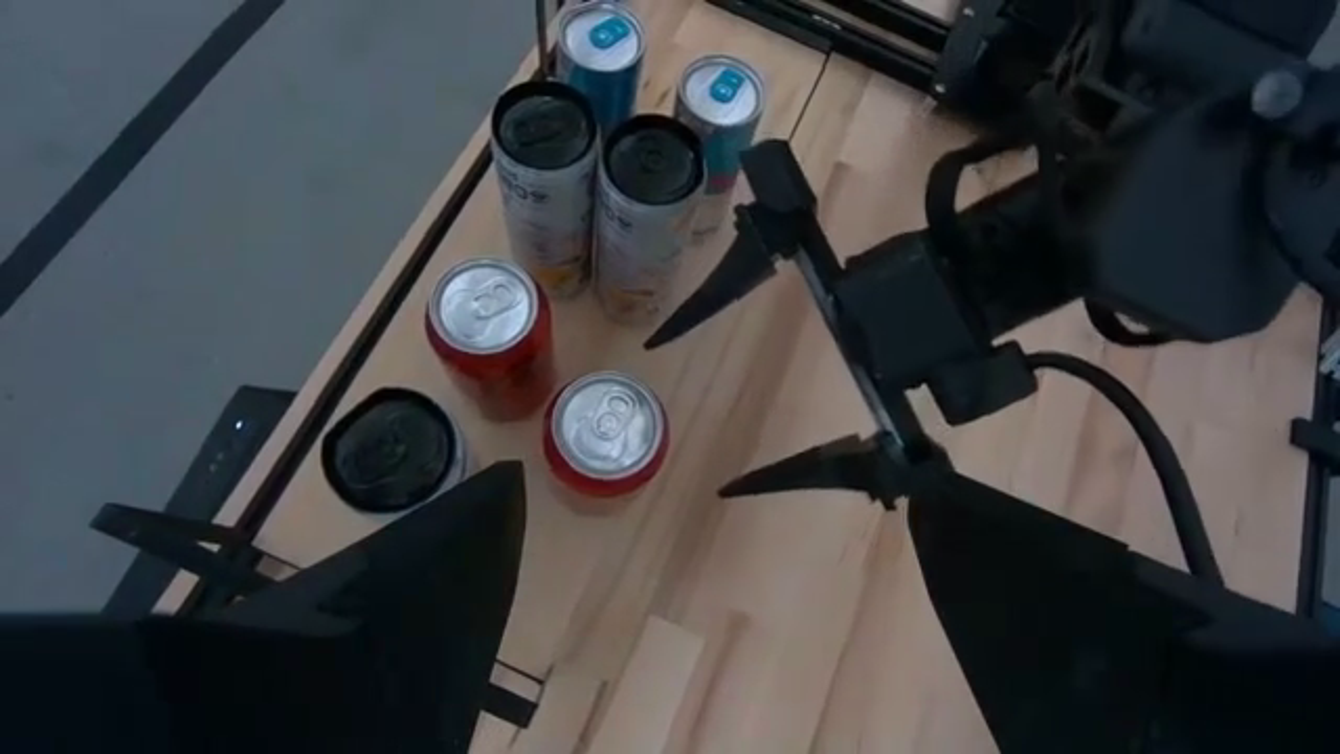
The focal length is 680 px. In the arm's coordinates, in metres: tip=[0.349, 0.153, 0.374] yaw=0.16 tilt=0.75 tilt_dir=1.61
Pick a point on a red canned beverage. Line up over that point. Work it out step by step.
Red canned beverage: at (608, 428)
Spot straight below the gripper: (631, 627)
Offset right in the image ≈ -0.021 m
Offset up in the image ≈ 0.084 m
Image right, in the arm's axes = (cos(yaw), sin(yaw)) = (cos(0.16), sin(0.16)) = (0.987, 0.159)
Image up, in the arm's axes = (-sin(yaw), cos(yaw)) = (-0.159, 0.987)
Move = offset right · image right + offset up · image up = -0.021 · (0.987, 0.159) + 0.084 · (-0.159, 0.987) = (-0.034, 0.080) m
Target = tip + move = (0.349, 0.153) + (-0.034, 0.080) = (0.315, 0.233) m
Distance to move = √((-0.034)² + 0.080²) = 0.087 m
Already lined up (within 0.02 m)? 0.087 ≥ 0.02, so no
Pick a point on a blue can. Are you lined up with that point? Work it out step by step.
Blue can: at (601, 40)
Spot straight below the gripper: (631, 627)
Offset right in the image ≈ -0.033 m
Offset up in the image ≈ 0.313 m
Image right, in the arm's axes = (cos(yaw), sin(yaw)) = (cos(0.16), sin(0.16)) = (0.987, 0.159)
Image up, in the arm's axes = (-sin(yaw), cos(yaw)) = (-0.159, 0.987)
Move = offset right · image right + offset up · image up = -0.033 · (0.987, 0.159) + 0.313 · (-0.159, 0.987) = (-0.082, 0.304) m
Target = tip + move = (0.349, 0.153) + (-0.082, 0.304) = (0.267, 0.457) m
Distance to move = √((-0.082)² + 0.304²) = 0.315 m
Lined up (within 0.02 m)? 0.315 ≥ 0.02, so no
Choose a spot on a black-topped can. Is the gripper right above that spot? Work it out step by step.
Black-topped can: at (650, 185)
Spot straight below the gripper: (631, 627)
Offset right in the image ≈ -0.004 m
Offset up in the image ≈ 0.203 m
Image right, in the arm's axes = (cos(yaw), sin(yaw)) = (cos(0.16), sin(0.16)) = (0.987, 0.159)
Image up, in the arm's axes = (-sin(yaw), cos(yaw)) = (-0.159, 0.987)
Move = offset right · image right + offset up · image up = -0.004 · (0.987, 0.159) + 0.203 · (-0.159, 0.987) = (-0.036, 0.200) m
Target = tip + move = (0.349, 0.153) + (-0.036, 0.200) = (0.313, 0.353) m
Distance to move = √((-0.036)² + 0.200²) = 0.203 m
Lined up (within 0.02 m)? 0.203 ≥ 0.02, so no
